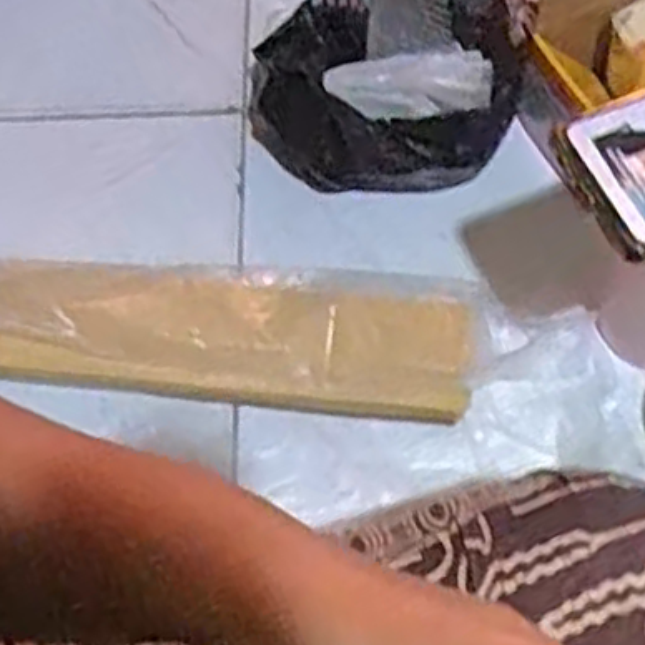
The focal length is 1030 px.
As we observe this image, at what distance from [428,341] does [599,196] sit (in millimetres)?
168

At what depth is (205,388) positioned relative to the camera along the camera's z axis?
0.607 m

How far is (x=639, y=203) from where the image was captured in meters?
0.439

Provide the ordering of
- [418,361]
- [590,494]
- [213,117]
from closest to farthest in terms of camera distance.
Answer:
1. [590,494]
2. [418,361]
3. [213,117]

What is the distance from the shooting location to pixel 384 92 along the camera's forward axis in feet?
2.068

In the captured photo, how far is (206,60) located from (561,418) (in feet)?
1.733

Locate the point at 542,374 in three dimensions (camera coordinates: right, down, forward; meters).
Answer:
(0.131, 0.030, 0.611)

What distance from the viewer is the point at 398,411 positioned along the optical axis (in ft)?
1.979

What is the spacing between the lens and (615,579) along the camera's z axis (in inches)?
15.33

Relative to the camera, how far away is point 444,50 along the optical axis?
2.176 ft

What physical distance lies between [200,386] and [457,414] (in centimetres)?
15.1

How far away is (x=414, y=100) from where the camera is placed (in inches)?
24.76

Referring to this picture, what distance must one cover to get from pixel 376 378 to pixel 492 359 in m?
0.069

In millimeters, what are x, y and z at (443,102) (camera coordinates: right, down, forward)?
(75, -137, 630)

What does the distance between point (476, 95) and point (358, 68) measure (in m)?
0.076

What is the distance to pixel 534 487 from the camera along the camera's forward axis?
16.90 inches

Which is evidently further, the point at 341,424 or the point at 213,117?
the point at 213,117

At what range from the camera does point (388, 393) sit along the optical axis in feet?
1.958

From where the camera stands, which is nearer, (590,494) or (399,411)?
(590,494)

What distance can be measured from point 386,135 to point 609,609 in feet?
1.155

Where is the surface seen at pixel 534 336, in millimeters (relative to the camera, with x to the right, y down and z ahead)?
(127, 8, 612)

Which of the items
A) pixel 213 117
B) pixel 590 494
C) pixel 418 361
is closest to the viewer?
pixel 590 494

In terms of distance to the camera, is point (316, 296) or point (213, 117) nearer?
point (316, 296)
